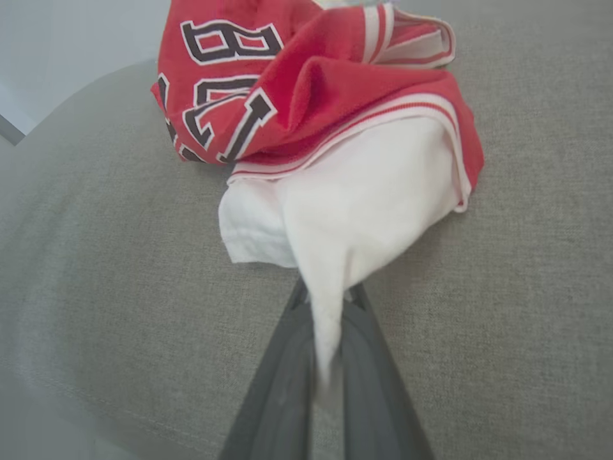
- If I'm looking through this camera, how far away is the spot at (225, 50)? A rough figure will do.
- Its depth is about 20 centimeters.
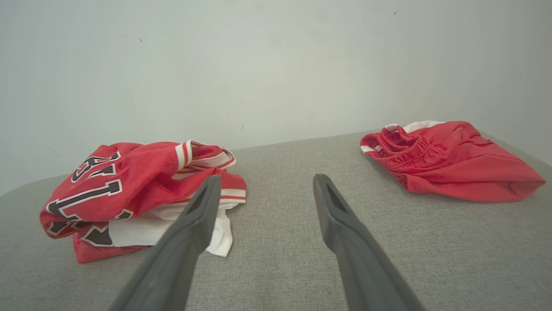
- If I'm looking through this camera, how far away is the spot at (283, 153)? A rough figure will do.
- Its depth is about 41 centimeters.
